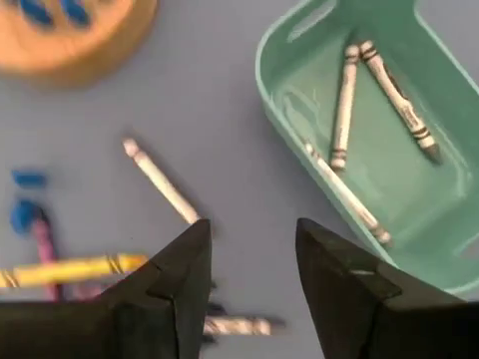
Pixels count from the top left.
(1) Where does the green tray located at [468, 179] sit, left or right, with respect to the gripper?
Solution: right
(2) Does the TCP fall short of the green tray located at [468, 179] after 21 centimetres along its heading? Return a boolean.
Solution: false
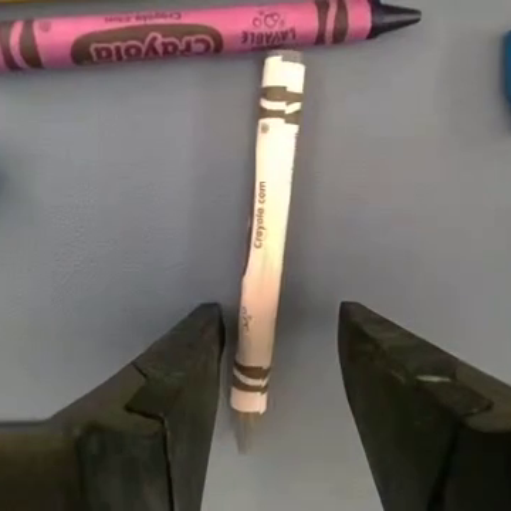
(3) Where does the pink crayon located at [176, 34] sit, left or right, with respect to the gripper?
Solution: left
